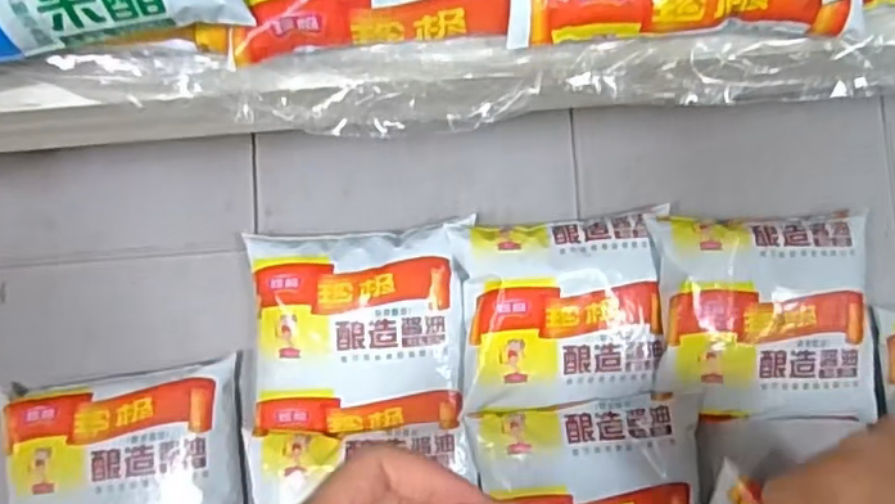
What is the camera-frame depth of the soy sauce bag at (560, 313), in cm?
46.6
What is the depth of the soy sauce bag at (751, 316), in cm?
46.7
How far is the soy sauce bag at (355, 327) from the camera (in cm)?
46.4
